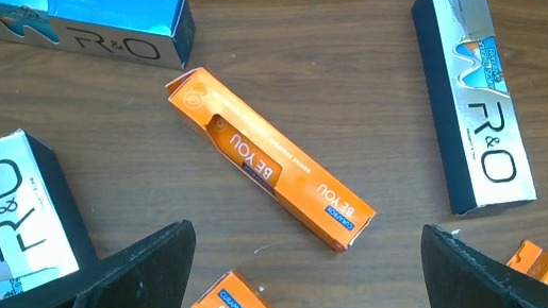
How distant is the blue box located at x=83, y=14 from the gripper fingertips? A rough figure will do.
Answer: Distance is 24 centimetres.
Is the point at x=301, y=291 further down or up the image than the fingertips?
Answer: In the image, the point at x=301, y=291 appears further down.
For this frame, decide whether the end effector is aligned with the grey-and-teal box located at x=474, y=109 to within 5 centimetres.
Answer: nope
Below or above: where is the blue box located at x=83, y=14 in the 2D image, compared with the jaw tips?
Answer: In the 2D image, the blue box located at x=83, y=14 is above the jaw tips.
